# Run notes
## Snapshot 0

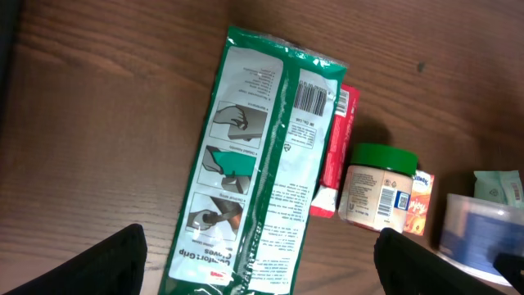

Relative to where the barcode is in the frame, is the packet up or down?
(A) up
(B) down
B
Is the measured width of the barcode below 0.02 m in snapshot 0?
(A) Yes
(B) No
B
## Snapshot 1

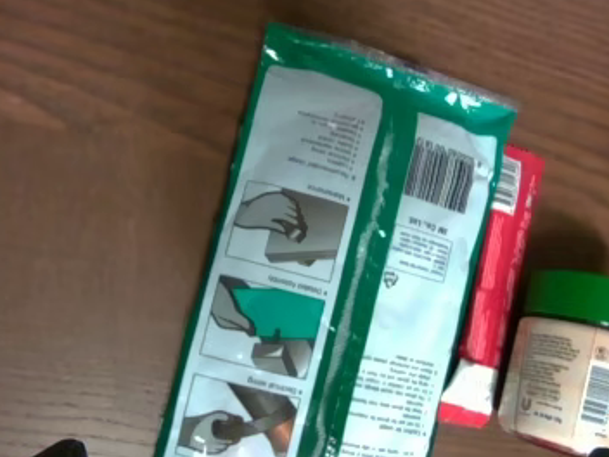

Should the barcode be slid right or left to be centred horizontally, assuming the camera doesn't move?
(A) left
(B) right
A
